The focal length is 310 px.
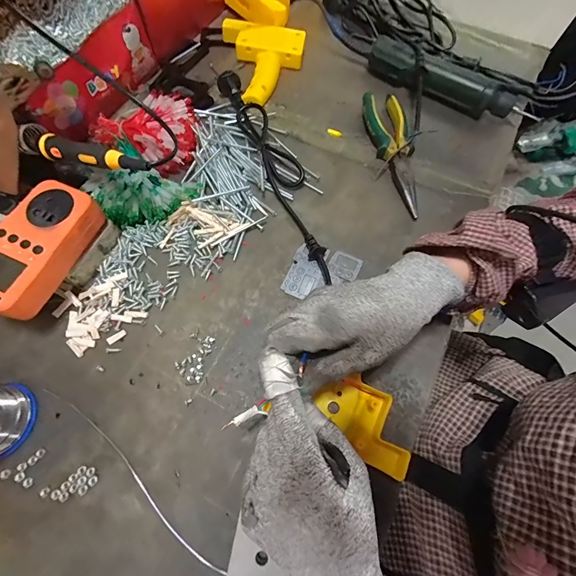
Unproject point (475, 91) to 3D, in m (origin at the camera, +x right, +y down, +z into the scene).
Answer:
(0.254, -0.265, 0.425)

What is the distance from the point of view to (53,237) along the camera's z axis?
282 mm

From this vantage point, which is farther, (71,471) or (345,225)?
(345,225)

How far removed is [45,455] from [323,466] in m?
0.253

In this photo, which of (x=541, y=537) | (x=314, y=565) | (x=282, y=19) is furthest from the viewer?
(x=282, y=19)

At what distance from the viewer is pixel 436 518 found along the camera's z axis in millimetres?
363

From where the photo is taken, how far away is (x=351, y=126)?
43.6 centimetres

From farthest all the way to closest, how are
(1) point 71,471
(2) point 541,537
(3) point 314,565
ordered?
(1) point 71,471 > (2) point 541,537 > (3) point 314,565

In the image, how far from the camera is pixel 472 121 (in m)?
0.446

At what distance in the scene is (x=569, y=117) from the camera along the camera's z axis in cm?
89.5

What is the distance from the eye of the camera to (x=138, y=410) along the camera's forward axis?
288 mm

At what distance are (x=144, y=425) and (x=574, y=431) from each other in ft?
1.123

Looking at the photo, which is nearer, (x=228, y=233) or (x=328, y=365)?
(x=328, y=365)

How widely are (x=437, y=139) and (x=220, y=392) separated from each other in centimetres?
42.0

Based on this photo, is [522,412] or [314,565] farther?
[522,412]

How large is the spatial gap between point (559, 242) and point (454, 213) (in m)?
0.125

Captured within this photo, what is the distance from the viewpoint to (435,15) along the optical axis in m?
0.504

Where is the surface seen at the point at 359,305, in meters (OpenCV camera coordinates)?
(0.053, 0.013, 0.233)

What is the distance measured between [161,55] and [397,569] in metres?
0.770

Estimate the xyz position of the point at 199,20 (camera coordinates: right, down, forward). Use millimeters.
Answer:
(-146, -444, 522)

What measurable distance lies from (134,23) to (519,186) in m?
1.463

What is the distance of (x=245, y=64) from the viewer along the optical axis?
1.590 ft

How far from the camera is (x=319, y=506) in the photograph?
0.177 meters
